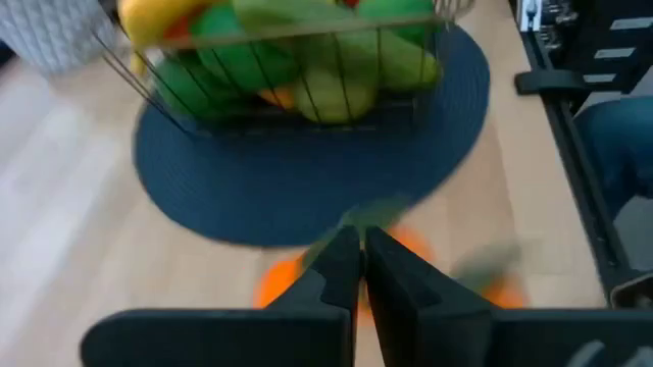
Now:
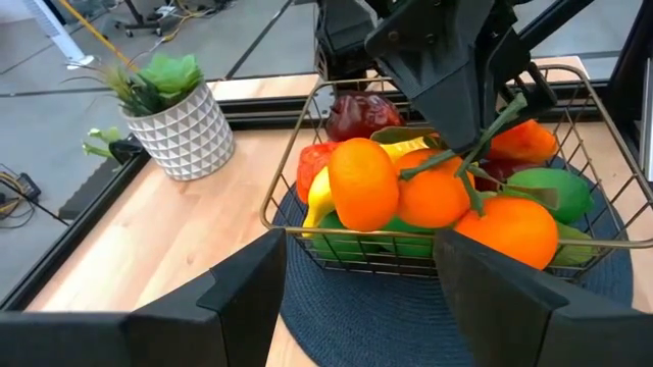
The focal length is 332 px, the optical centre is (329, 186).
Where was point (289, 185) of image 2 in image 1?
hidden
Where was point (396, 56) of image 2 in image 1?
moved
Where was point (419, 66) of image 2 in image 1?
moved
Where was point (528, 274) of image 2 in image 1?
on the gripper
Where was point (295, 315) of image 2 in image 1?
[155, 179]
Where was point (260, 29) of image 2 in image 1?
out of view
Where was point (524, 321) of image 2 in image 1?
on the gripper
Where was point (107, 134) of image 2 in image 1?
out of view
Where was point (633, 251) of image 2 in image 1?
[491, 89]
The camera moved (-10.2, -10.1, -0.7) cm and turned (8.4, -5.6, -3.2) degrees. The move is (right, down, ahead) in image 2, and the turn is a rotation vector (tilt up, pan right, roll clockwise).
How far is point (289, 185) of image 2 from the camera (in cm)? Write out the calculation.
Match in image 1: hidden, so can't triangulate
Depth by eye ≈ 47.8 cm
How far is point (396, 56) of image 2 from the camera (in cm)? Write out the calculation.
Match in image 1: it moved, so can't triangulate
Depth by eye ≈ 17.0 cm
